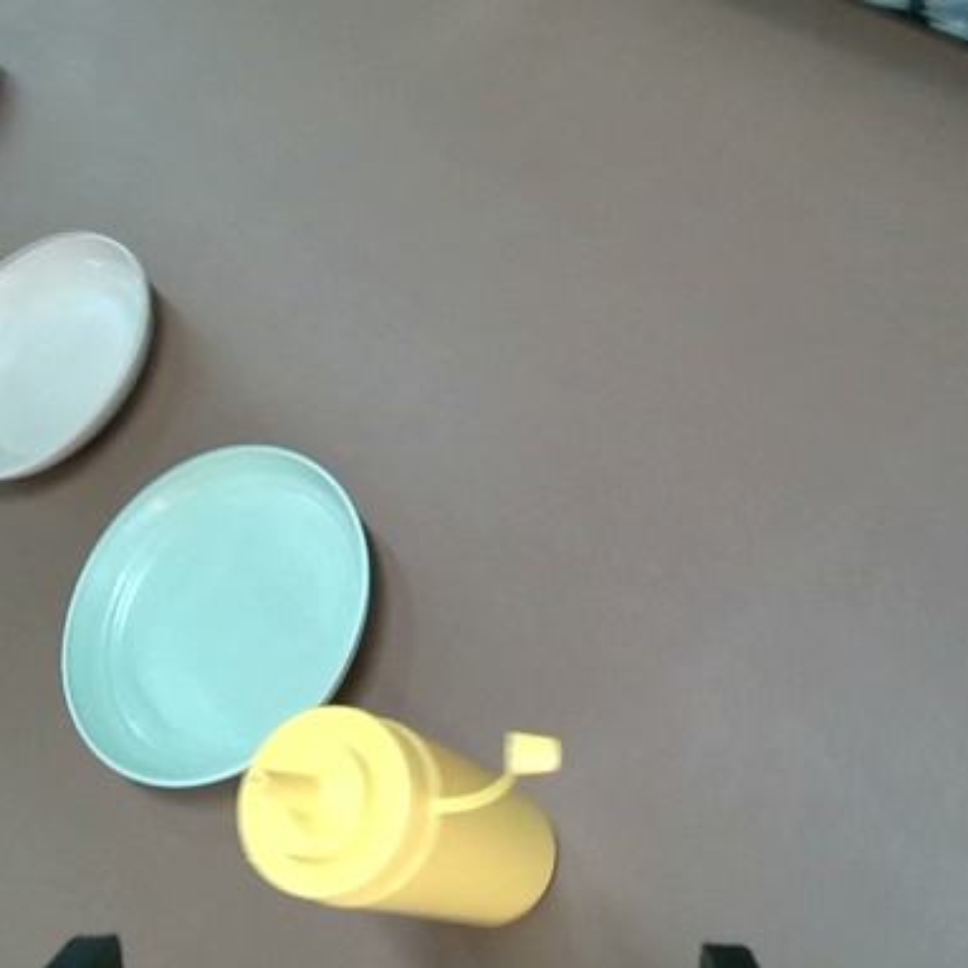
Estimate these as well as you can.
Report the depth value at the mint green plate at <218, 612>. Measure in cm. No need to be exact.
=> 55
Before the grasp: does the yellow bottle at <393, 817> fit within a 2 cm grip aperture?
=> no
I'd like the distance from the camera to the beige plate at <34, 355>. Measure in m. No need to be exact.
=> 0.70
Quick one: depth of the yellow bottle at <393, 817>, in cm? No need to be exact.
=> 30
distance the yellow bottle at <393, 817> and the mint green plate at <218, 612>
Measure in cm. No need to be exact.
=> 28
